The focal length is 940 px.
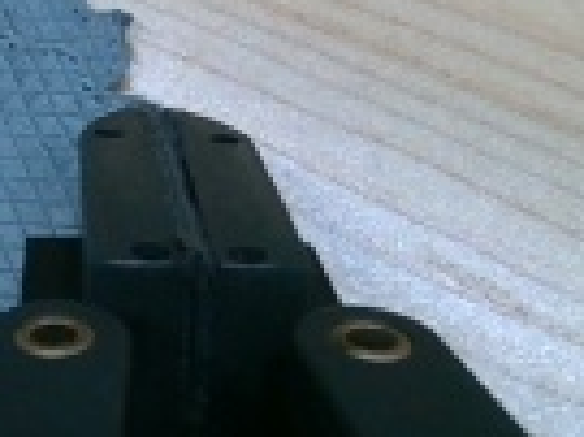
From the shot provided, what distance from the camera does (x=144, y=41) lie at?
0.12m

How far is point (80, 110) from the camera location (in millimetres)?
118

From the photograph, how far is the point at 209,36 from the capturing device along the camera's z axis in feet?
0.41

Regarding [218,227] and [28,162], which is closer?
[218,227]

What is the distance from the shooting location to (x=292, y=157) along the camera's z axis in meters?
0.12

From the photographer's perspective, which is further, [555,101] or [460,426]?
[555,101]

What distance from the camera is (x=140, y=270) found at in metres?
0.08

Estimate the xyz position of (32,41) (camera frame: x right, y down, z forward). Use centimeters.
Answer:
(-3.4, -2.4, 12.0)

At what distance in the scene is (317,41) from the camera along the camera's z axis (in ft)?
0.42

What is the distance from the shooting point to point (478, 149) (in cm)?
12.6

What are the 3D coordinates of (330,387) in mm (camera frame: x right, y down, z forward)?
(2, 12, 69)

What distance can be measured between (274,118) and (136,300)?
0.167 ft

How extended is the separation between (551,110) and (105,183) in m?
0.07

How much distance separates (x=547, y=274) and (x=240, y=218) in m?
0.05

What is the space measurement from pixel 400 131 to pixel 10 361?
2.79 inches

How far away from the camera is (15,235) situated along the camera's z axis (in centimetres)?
11.0

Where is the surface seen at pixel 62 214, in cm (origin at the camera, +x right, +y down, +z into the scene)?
(-2.6, 0.0, 10.6)

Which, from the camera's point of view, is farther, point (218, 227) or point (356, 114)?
point (356, 114)

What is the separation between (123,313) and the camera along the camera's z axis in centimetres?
7.7

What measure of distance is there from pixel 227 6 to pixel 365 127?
25mm
